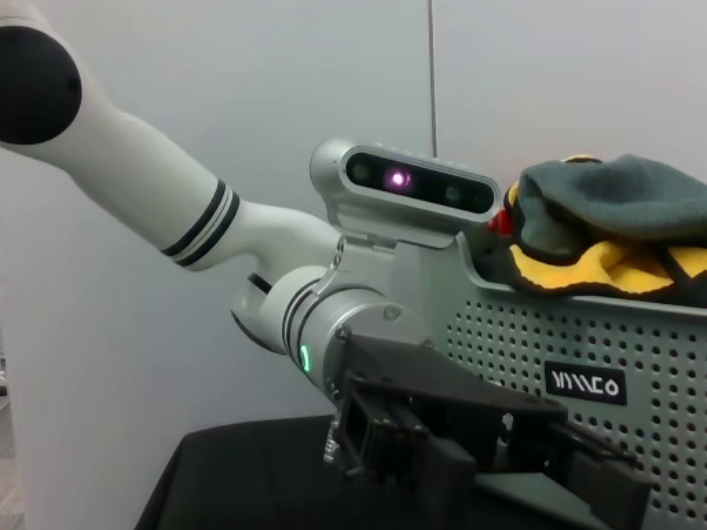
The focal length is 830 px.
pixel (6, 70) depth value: 40.8 cm
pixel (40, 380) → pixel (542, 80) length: 53.7 cm
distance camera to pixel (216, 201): 48.5 cm
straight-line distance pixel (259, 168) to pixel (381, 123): 11.9 cm
